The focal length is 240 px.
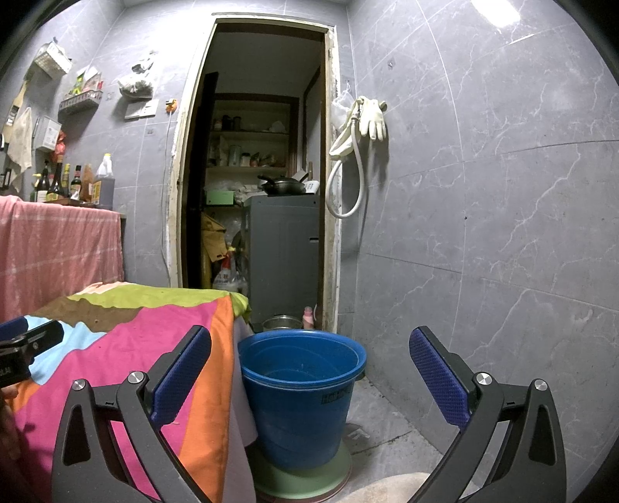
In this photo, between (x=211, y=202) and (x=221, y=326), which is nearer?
(x=221, y=326)

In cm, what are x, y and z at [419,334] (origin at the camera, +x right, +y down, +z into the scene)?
(5.4, 3.7, 10.1)

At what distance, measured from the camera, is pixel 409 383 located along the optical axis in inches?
26.86

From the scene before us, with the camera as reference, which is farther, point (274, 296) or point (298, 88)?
point (298, 88)

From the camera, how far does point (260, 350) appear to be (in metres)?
0.520

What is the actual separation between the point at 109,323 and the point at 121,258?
0.613m

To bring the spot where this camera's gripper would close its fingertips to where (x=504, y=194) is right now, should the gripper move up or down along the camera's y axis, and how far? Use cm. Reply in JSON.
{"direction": "up", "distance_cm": 17.6}

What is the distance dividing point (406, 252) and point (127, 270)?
1.099 m

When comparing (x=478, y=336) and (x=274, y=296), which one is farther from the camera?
(x=274, y=296)

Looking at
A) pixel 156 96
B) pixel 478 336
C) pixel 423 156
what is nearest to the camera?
pixel 478 336

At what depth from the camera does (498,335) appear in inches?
15.22

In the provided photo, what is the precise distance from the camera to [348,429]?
0.650m

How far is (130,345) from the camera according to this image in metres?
0.243

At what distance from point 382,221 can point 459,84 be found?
0.587 metres

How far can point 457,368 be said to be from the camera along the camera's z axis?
0.071 metres

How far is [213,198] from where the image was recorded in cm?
191.5

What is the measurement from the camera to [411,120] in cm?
64.9

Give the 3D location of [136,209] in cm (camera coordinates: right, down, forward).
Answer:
(-71.4, -20.1, 79.3)

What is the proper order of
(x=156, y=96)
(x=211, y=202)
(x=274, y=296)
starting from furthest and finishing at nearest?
1. (x=211, y=202)
2. (x=274, y=296)
3. (x=156, y=96)

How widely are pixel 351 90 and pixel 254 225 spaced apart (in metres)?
0.904

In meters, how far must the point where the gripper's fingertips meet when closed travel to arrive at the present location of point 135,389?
0.095

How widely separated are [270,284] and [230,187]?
1.181m

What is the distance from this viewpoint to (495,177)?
0.394m

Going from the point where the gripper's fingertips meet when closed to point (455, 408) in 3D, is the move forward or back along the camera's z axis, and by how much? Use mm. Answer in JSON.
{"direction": "back", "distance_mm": 68}

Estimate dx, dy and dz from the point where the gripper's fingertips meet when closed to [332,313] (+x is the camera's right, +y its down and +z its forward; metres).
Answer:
(0.116, 0.225, 0.971)

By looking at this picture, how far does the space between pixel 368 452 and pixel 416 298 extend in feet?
1.713

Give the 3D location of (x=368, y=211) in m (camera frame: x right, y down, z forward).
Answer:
(0.262, -0.200, 0.978)
